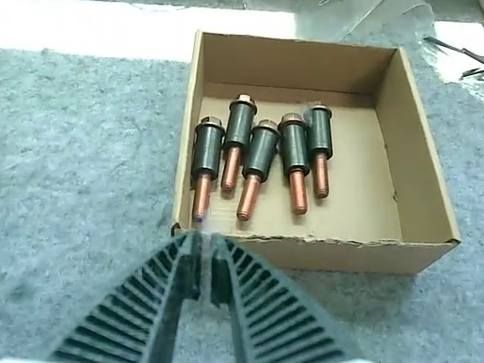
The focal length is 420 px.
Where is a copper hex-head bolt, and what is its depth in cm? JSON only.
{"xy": [243, 108], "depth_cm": 30.6}
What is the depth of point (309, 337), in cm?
8.7
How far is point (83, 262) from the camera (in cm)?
25.4
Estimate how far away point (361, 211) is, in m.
0.288
